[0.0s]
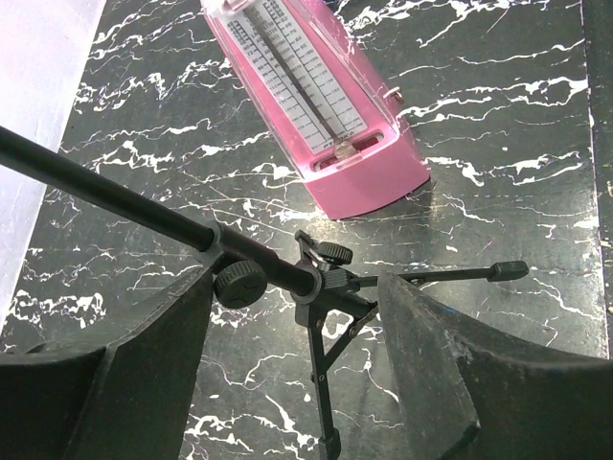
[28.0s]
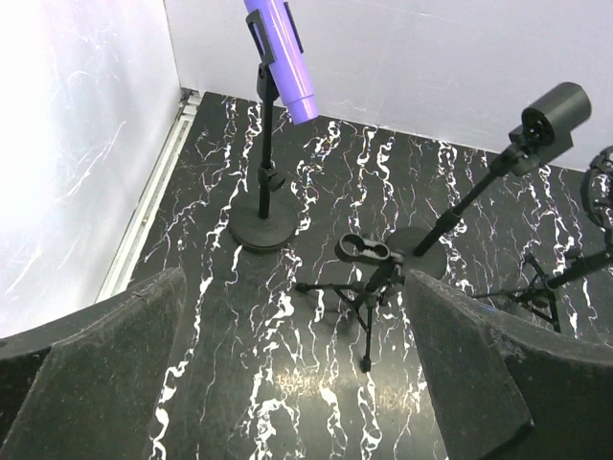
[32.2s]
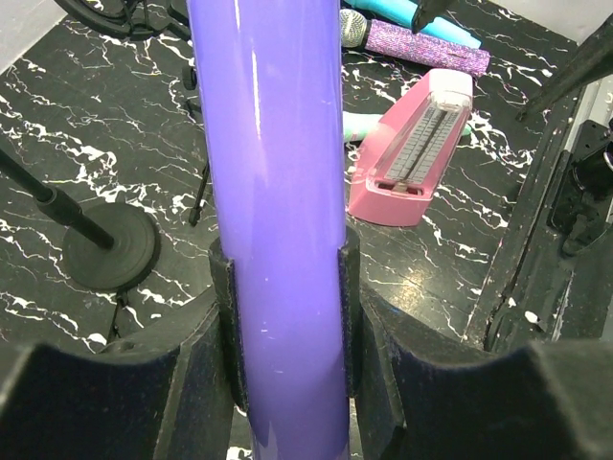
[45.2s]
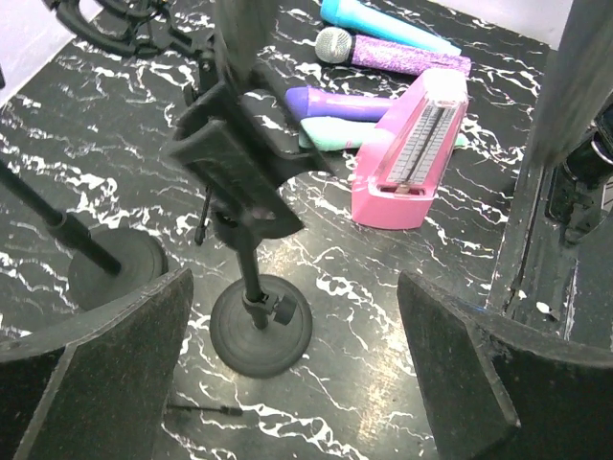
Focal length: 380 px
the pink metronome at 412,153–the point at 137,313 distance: 34.7 centimeters
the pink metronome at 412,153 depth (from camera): 39.0 centimeters
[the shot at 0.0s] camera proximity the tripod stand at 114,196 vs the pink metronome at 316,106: the tripod stand
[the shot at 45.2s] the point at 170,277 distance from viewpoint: 12.9 centimeters
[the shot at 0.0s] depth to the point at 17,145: 11.3 centimeters
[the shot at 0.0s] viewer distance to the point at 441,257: 28.5 centimeters
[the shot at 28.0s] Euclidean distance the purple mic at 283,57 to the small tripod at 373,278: 27.5 centimeters
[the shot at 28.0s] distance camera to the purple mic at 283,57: 33.4 centimeters
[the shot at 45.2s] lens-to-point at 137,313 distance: 10.0 centimeters
